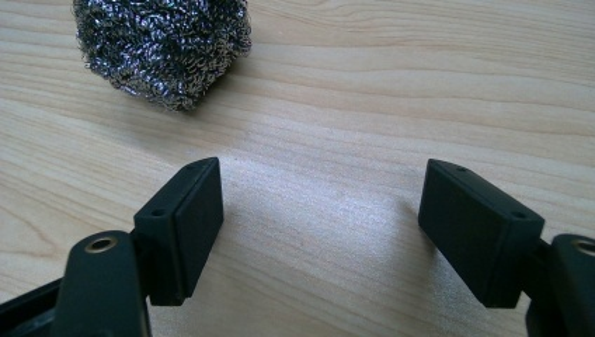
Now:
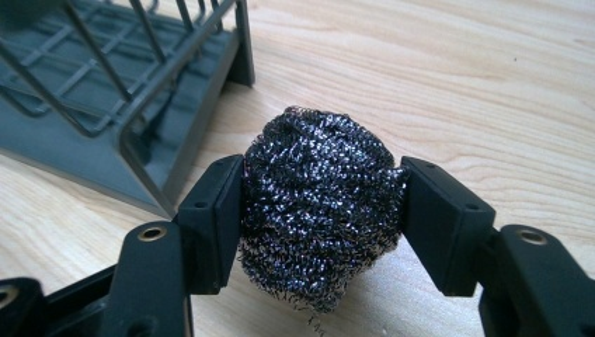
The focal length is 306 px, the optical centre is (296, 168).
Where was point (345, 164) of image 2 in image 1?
out of view
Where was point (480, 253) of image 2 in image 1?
on the gripper
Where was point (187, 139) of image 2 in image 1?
out of view
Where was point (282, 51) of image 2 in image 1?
out of view
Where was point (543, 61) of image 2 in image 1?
out of view
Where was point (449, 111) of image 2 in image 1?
out of view
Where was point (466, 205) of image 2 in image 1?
on the gripper
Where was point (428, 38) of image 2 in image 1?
out of view
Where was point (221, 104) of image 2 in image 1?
out of view
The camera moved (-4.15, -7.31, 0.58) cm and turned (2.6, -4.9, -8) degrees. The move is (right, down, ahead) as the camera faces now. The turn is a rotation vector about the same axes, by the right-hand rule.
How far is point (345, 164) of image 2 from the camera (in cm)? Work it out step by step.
Match in image 1: out of view, so can't triangulate
Depth by eye ~ 8.1 cm
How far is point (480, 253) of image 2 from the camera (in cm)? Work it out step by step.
Match in image 1: it moves with the camera, so can't triangulate
Depth by eye ~ 6.9 cm
